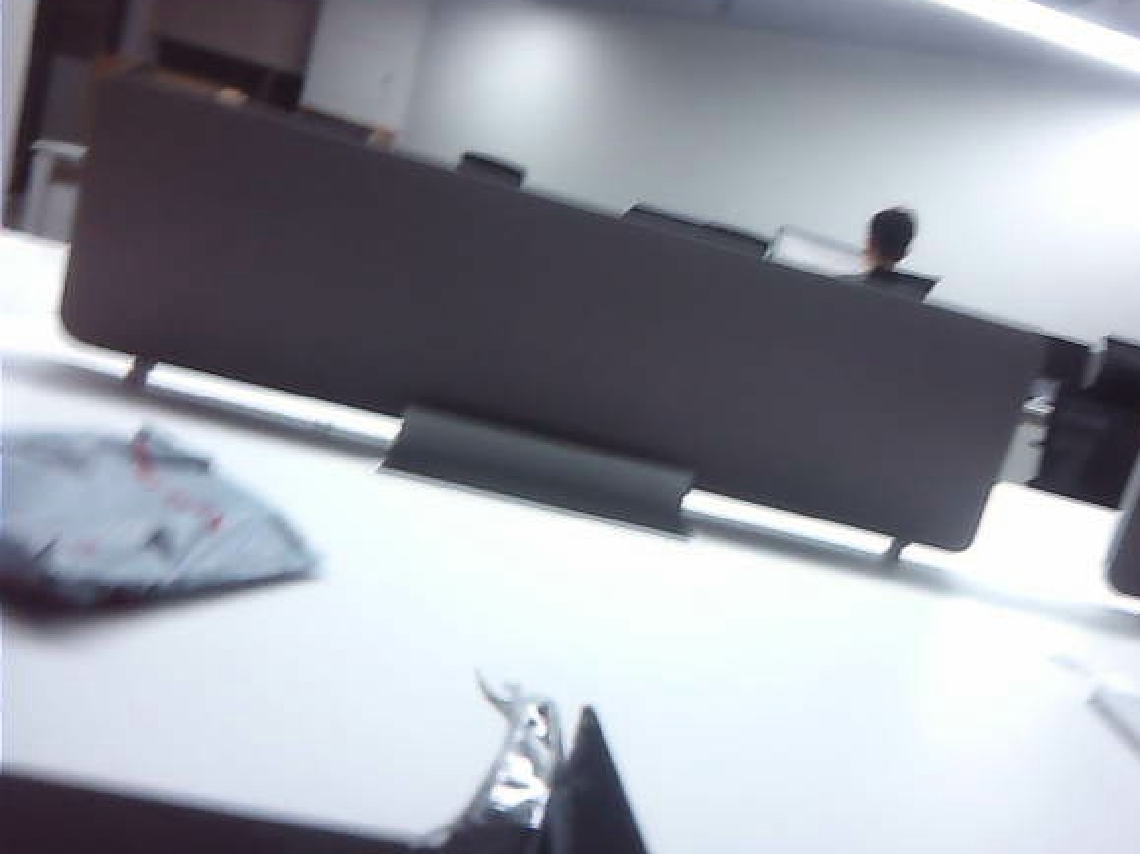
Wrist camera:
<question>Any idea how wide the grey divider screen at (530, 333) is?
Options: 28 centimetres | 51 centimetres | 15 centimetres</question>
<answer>28 centimetres</answer>
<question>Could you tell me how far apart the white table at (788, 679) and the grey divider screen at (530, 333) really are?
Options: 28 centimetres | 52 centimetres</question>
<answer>52 centimetres</answer>
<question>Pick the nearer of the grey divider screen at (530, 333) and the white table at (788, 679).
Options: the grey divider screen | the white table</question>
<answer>the white table</answer>
